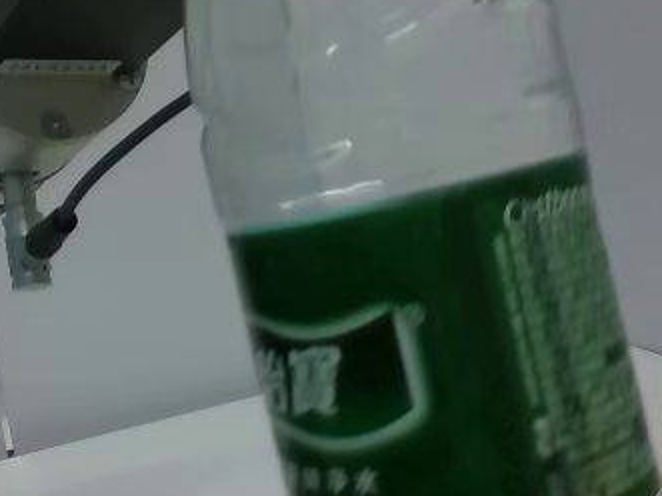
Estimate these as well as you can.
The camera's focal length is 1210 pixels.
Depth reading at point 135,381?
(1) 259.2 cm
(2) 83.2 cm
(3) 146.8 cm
(2) 83.2 cm
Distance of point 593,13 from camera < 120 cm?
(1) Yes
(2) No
(1) Yes
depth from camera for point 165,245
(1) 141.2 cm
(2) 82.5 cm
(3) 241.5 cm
(2) 82.5 cm
